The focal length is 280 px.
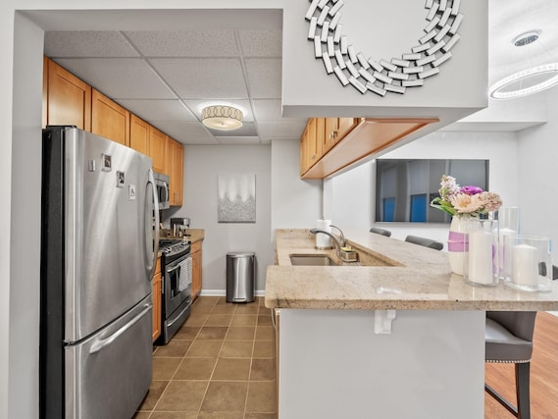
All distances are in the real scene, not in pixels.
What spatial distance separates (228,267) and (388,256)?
9.20 ft

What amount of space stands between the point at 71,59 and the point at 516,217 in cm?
252

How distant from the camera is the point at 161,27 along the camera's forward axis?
1198 millimetres

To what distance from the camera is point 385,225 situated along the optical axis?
4220mm

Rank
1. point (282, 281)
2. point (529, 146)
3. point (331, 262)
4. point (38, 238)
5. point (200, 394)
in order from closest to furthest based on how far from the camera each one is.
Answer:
point (282, 281) < point (38, 238) < point (200, 394) < point (331, 262) < point (529, 146)

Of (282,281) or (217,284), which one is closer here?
(282,281)

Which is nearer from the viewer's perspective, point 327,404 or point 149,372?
point 327,404

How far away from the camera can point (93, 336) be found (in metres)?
1.40

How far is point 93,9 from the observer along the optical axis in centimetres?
109

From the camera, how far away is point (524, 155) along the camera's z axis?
404 cm

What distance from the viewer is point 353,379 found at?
3.53 ft

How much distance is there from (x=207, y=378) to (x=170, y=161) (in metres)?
2.63

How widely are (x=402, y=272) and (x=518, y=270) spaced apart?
38 cm

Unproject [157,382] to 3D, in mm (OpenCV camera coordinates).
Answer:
(-923, 1308, 2140)

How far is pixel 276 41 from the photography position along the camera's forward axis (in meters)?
1.61

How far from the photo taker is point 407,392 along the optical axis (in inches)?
42.5

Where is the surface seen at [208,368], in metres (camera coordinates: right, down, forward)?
(-0.58, 1.31, 2.33)

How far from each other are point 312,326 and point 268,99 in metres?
1.97

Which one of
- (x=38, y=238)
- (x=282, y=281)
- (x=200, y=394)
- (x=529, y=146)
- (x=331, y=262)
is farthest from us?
(x=529, y=146)

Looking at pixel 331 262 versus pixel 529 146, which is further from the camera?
pixel 529 146

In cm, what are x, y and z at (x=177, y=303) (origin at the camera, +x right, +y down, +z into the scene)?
(-109, 100, 301)

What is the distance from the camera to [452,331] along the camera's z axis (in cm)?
109

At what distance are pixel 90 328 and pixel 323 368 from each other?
1.14 meters
